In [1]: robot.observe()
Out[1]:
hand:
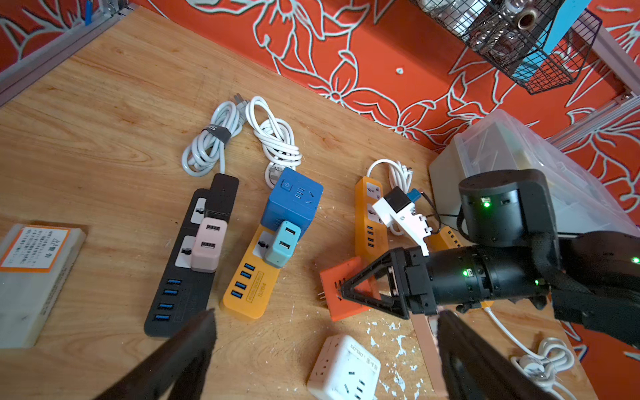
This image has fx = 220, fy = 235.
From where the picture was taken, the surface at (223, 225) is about 0.238 m away.
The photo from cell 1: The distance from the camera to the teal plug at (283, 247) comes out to 0.256 m.
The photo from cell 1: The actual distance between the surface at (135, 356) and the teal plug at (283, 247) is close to 0.166 m.
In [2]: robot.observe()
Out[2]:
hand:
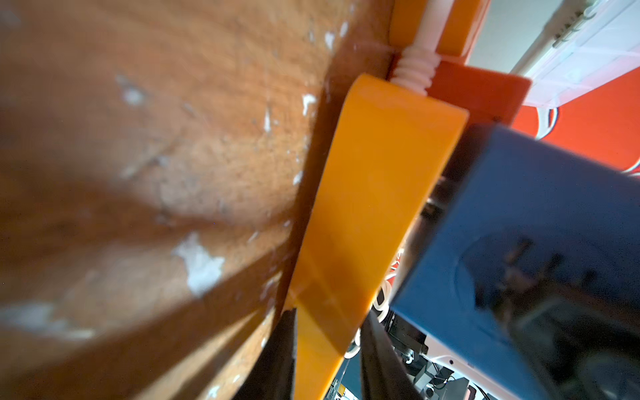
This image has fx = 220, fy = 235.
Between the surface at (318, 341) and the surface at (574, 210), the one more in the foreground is the surface at (574, 210).
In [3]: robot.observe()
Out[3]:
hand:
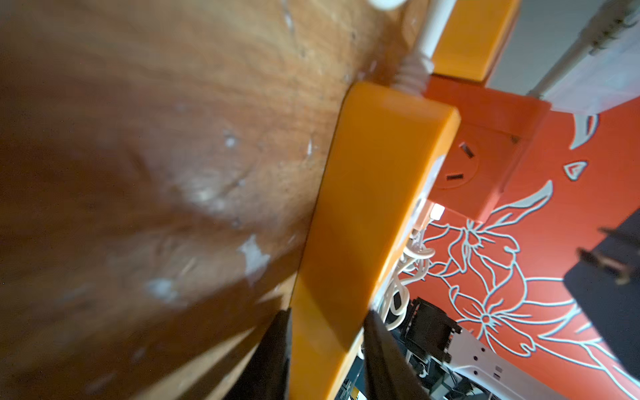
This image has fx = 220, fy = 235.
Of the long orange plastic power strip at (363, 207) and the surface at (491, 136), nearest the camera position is the long orange plastic power strip at (363, 207).
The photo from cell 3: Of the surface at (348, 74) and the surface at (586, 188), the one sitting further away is the surface at (586, 188).
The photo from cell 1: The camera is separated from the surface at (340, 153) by 0.506 m.
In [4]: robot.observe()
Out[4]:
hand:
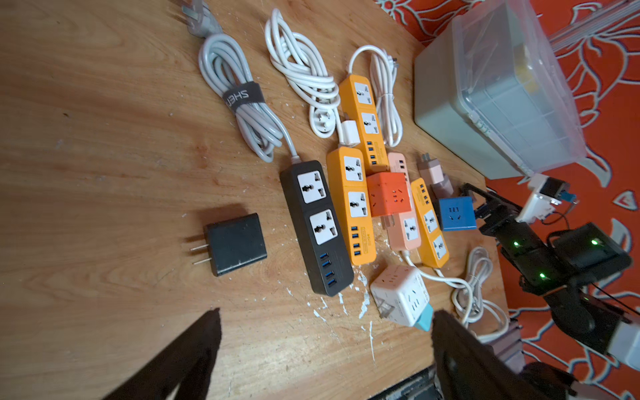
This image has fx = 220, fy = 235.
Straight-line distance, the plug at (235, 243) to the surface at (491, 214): 0.484 m.
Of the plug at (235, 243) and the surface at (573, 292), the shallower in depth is the plug at (235, 243).
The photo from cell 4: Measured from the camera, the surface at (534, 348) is 0.613 m away.
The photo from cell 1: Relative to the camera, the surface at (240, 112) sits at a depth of 0.401 m.
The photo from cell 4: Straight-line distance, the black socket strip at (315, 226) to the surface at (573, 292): 0.432 m.
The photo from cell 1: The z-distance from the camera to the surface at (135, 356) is 0.215 m.
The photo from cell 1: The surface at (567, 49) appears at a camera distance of 0.478 m.
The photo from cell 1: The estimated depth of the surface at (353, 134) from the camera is 0.570 m.
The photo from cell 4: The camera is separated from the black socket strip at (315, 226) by 0.272 m.
